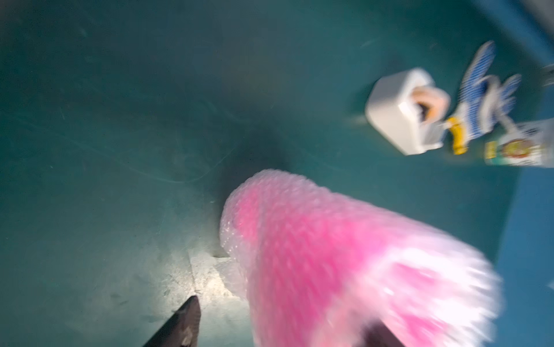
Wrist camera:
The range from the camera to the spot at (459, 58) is 13in.
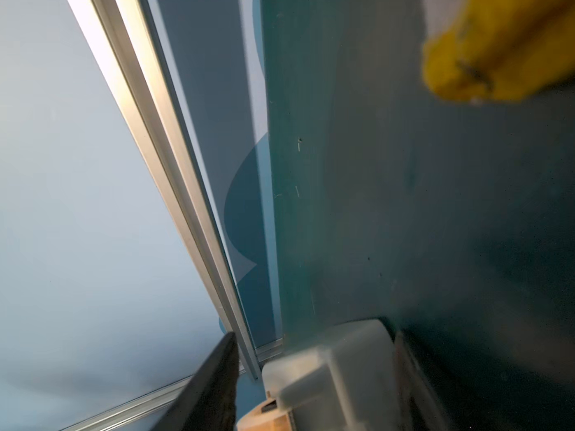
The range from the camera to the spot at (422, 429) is 3in.
